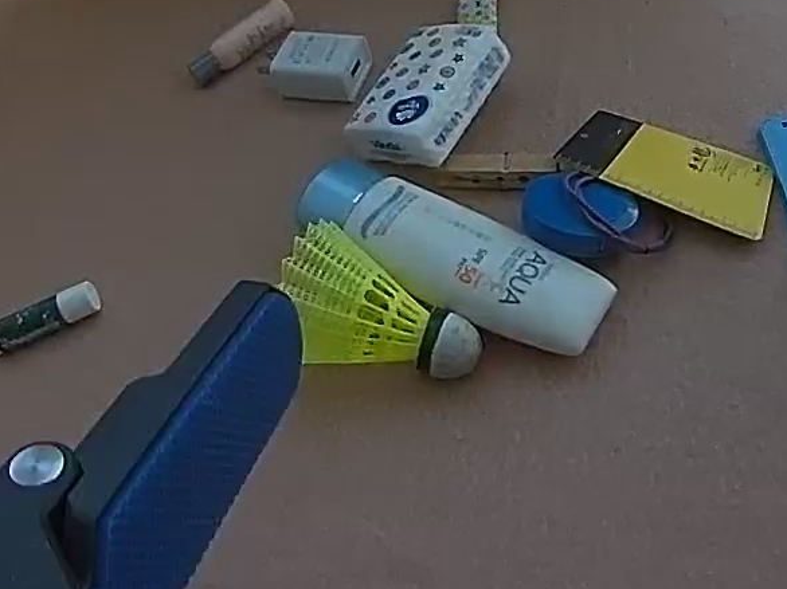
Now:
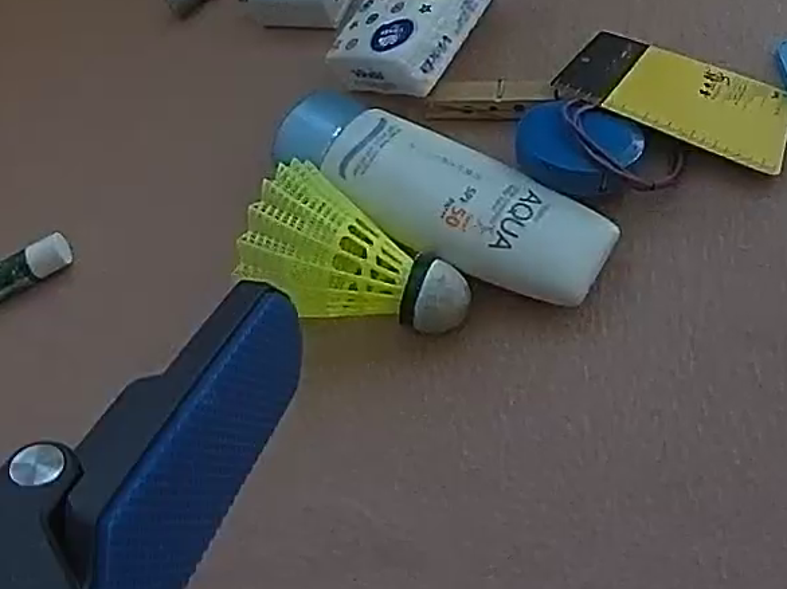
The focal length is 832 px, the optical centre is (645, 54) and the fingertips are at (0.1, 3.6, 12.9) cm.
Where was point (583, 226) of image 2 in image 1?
[584, 284]
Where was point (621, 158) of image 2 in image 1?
[617, 224]
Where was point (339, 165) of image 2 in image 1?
[360, 227]
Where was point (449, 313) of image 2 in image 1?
[462, 361]
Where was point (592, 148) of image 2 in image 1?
[592, 214]
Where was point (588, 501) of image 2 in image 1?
[588, 526]
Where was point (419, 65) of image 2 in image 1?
[433, 137]
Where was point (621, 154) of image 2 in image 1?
[617, 221]
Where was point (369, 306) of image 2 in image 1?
[389, 353]
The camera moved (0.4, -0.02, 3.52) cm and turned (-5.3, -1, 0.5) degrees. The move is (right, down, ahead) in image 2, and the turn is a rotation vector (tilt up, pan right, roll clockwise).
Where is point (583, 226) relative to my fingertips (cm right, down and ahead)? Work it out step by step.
Match in image 1: (584, 284)
Lens distortion: too large to triangulate
Depth ≈ 29.0 cm
Right of the camera = (x - centre x) · depth / focal length = (583 - 645) · 29.0 / 832 = -2.2 cm
Down from the camera = (y - centre y) · depth / focal length = (226 - 54) · 29.0 / 832 = 6.0 cm
Offset = (right, down, depth) - fingertips = (-2.2, 6.0, 29.0) - (0.1, 3.6, 12.9) = (-2.3, 2.4, 16.1) cm
Between the fingers? no
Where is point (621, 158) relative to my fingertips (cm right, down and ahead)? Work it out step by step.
Match in image 1: (617, 224)
Lens distortion: too large to triangulate
Depth ≈ 31.3 cm
Right of the camera = (x - centre x) · depth / focal length = (621 - 645) · 31.3 / 832 = -0.9 cm
Down from the camera = (y - centre y) · depth / focal length = (158 - 54) · 31.3 / 832 = 3.9 cm
Offset = (right, down, depth) - fingertips = (-0.9, 3.9, 31.3) - (0.1, 3.6, 12.9) = (-1.0, 0.3, 18.4) cm
Between the fingers? no
